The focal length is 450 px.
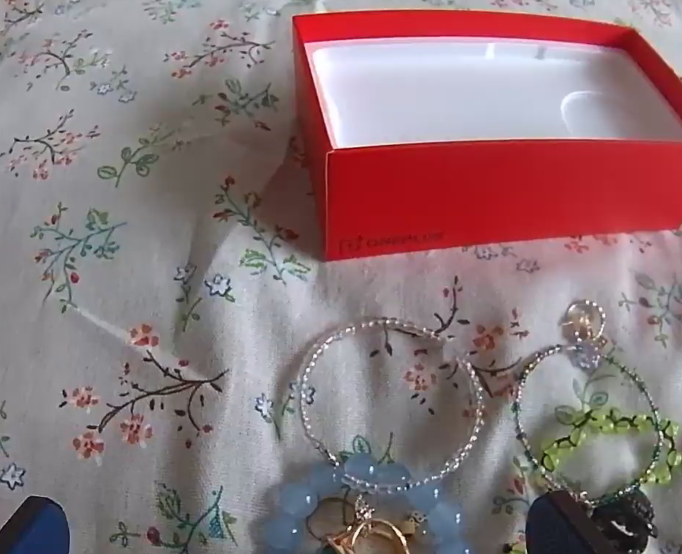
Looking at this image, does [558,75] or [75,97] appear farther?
[75,97]

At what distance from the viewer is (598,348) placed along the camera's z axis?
0.188 m

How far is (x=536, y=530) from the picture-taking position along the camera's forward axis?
0.094m

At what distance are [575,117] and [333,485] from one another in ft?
0.599

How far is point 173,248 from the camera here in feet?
0.663

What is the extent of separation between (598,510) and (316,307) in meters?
0.124

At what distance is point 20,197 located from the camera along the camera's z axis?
22.2 cm

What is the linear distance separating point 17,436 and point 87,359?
0.039 meters

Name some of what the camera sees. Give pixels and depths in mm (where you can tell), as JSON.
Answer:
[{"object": "green bead bracelet", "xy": [614, 438]}, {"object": "silver hoop", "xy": [391, 400]}, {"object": "open red box", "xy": [519, 200], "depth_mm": 194}, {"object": "charm", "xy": [585, 398], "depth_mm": 177}]

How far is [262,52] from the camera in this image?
278 millimetres

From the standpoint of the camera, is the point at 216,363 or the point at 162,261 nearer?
the point at 216,363

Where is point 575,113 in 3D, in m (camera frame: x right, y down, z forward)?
(0.106, -0.075, 0.217)

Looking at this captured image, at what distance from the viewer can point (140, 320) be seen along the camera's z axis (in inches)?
7.30

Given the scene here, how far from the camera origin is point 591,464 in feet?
0.541

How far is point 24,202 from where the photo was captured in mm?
220

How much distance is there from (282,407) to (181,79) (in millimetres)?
188

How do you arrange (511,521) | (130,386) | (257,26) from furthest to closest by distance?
(257,26) → (130,386) → (511,521)

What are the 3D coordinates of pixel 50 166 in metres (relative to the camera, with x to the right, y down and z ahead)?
(-0.140, -0.057, 0.230)
